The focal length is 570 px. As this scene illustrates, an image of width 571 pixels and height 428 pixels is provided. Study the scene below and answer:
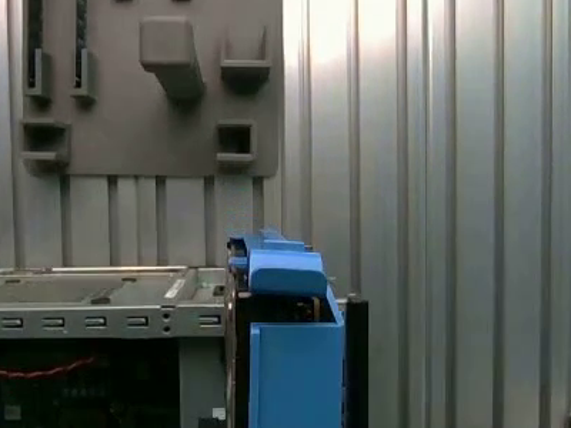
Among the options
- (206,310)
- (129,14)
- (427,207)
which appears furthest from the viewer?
(427,207)

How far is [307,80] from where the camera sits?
46.6 centimetres

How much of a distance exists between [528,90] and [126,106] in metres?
0.329

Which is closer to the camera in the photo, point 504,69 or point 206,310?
point 206,310

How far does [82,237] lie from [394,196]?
0.260m

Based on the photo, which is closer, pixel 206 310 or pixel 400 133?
pixel 206 310

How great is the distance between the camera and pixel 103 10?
44.3 centimetres

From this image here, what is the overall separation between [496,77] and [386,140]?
4.09 inches

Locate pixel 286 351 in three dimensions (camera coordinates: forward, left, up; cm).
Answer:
(11.6, 0.0, -2.8)

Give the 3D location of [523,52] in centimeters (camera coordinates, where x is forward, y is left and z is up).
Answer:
(48.1, -19.4, 13.2)

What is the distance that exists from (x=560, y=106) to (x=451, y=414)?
27.1 centimetres

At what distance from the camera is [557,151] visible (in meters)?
0.484

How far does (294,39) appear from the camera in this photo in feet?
1.525

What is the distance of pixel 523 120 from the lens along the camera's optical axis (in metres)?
0.482

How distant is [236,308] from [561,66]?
455mm

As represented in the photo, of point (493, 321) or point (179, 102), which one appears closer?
point (179, 102)

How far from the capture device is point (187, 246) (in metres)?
0.460

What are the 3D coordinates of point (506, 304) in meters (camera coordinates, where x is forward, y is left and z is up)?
(0.484, -0.183, -0.076)

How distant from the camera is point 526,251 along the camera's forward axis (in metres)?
0.484

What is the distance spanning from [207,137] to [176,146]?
0.086 feet

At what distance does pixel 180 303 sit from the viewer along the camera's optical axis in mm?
298

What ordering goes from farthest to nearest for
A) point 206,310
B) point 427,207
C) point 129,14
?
point 427,207, point 129,14, point 206,310

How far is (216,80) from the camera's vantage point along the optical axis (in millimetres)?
453
